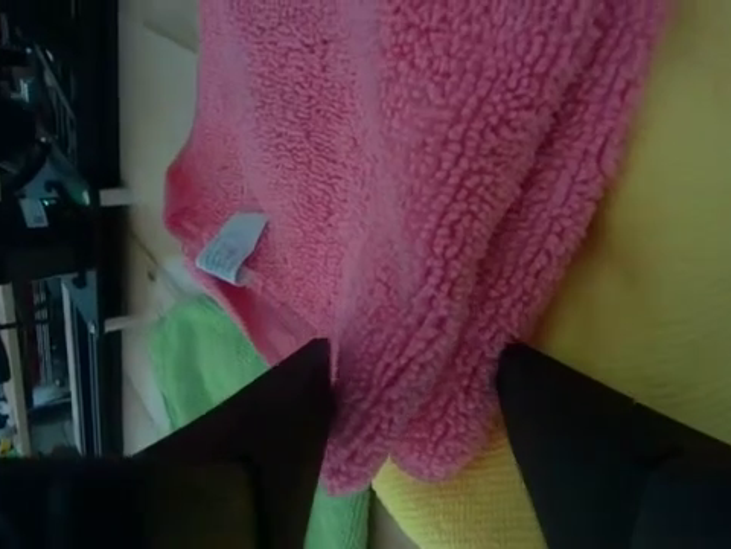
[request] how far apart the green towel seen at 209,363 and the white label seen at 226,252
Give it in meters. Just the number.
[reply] 0.130
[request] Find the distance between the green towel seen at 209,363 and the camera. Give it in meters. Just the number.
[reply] 0.273
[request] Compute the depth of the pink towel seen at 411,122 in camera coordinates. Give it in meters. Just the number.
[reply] 0.090
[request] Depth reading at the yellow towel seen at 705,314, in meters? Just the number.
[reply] 0.092
